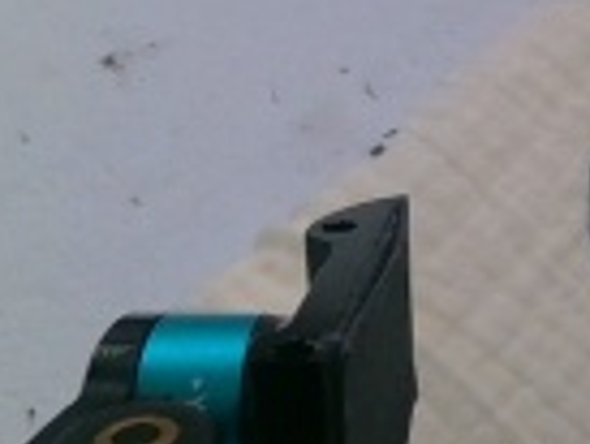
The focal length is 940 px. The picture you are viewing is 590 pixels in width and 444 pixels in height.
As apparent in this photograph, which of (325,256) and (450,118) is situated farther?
(450,118)

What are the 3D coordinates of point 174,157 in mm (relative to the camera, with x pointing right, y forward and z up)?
(-23, 203, 13)

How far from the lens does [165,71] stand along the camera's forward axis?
0.729 feet

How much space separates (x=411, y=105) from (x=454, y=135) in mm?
38

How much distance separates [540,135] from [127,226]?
0.267 ft

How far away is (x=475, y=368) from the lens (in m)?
0.147

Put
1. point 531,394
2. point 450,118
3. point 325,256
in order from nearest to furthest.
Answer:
point 325,256 → point 531,394 → point 450,118

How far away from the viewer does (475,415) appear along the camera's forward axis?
144 millimetres

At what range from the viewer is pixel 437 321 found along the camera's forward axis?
151 mm

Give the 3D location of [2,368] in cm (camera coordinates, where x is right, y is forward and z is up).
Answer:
(-4.8, 17.3, -2.5)

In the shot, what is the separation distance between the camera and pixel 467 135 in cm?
17.1

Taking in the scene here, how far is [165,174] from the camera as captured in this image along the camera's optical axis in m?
0.200

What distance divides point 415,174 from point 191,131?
61mm

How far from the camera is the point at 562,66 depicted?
0.182 metres

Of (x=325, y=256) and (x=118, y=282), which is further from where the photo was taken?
(x=118, y=282)

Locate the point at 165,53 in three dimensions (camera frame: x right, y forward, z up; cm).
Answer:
(-2.8, 22.6, 3.9)

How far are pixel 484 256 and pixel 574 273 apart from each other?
0.055ft

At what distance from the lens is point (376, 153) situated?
0.170m

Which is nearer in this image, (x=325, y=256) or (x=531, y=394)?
(x=325, y=256)

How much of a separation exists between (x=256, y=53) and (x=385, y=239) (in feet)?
0.451

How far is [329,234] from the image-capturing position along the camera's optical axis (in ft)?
0.313

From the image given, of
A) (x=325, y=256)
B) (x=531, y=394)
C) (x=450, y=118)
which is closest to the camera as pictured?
(x=325, y=256)
